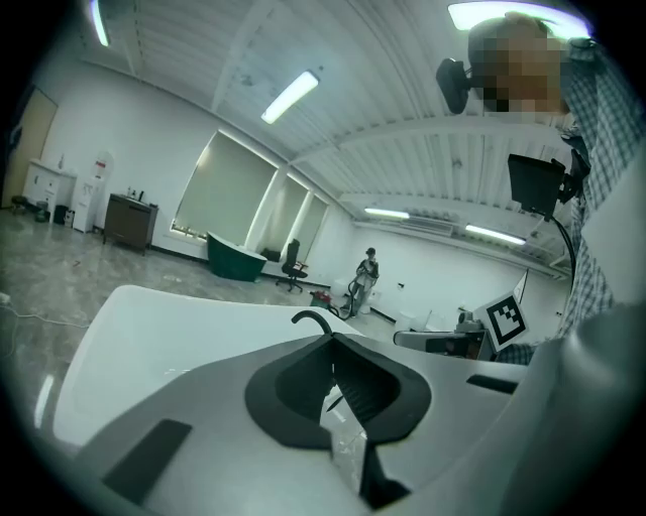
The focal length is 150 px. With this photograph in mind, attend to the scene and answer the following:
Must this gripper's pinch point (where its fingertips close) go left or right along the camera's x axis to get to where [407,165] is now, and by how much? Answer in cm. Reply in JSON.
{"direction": "right", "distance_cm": 157.0}

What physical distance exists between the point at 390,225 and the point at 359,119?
3811mm

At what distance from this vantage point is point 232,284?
9.130ft

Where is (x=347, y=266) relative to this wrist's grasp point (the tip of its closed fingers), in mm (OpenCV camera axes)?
(866, 360, 6205)

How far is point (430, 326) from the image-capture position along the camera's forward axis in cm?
357.7

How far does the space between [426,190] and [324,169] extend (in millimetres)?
2689

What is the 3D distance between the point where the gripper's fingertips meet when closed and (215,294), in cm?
278.4

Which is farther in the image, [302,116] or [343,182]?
[343,182]

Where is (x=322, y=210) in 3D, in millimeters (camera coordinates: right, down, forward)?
(-154, -1660, 5261)

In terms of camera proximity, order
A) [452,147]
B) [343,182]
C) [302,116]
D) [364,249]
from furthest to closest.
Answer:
1. [364,249]
2. [343,182]
3. [302,116]
4. [452,147]

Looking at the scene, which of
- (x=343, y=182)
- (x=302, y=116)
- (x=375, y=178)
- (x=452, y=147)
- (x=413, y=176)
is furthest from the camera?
(x=343, y=182)

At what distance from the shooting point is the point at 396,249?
16.975 ft

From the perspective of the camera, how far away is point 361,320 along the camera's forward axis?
3.968 metres

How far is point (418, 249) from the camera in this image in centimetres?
467.9

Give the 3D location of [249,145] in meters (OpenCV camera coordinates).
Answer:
(-1.919, -2.781, 3.060)

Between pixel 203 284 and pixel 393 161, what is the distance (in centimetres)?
422.3

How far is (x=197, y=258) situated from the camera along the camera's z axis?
294.8cm

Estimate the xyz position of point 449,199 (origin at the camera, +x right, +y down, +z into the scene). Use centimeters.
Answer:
(275.9, -130.3, 275.9)

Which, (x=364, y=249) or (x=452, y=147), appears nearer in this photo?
(x=452, y=147)

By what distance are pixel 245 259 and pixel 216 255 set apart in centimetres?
61.3

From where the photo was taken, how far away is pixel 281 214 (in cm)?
430.9

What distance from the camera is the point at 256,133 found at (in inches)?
110.18

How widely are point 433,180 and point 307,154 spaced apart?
2.827 m

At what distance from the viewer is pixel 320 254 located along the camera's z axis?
5.545 meters

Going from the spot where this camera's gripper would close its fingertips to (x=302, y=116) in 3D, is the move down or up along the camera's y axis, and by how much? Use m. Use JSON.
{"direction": "up", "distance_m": 2.649}

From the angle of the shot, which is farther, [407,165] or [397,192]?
[397,192]

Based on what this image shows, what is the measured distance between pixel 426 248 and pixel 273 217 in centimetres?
491.5
